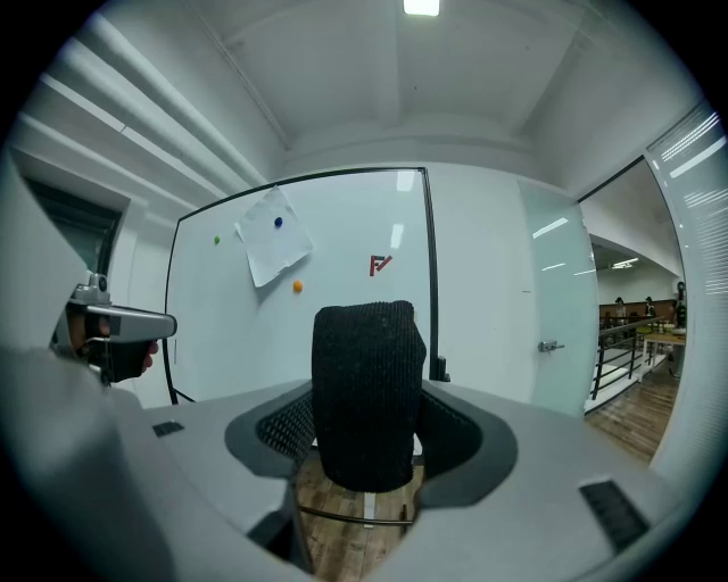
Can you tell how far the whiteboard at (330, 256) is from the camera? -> 47.1 cm
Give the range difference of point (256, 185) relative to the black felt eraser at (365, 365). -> 77.5 cm
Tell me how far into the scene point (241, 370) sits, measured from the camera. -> 47.3 cm
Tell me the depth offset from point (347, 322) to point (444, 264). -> 103.8 cm
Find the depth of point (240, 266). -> 50.8 cm
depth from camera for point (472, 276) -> 109.3 cm
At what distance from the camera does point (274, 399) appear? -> 7.4 cm
